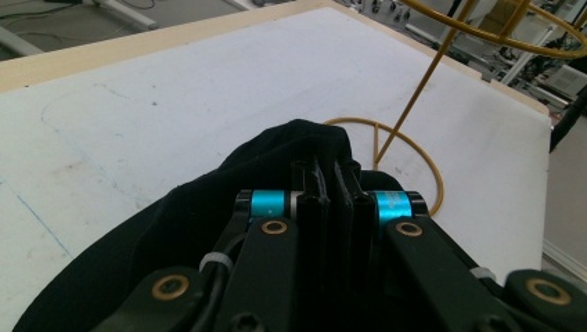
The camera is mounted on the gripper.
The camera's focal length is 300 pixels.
Figure out whether the spot at (168, 32) or the spot at (80, 240) is nearer the camera. Reply in plain English.
=> The spot at (80, 240) is closer.
I want the one farther from the camera, the spot at (566, 65) or the spot at (345, 242). Reply in plain English.
=> It would be the spot at (566, 65).
Judging by depth only, is the spot at (555, 80) nearer to the viewer than the spot at (425, 126)? Answer yes or no.
=> no
Kindly provide the distance between the spot at (345, 242) and the spot at (425, 126). Reply in plain English.
=> The distance is about 38.8 centimeters.
Let me check the distance from the spot at (555, 80) to the spot at (168, 32). Reply in plain English.
=> Somewhere around 297.1 centimeters.
